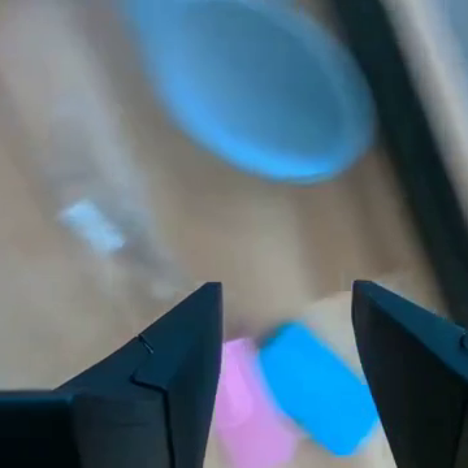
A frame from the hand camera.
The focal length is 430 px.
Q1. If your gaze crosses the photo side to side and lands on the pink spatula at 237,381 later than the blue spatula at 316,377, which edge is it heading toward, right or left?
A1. left

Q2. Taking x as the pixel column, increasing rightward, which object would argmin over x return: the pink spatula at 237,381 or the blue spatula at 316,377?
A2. the pink spatula

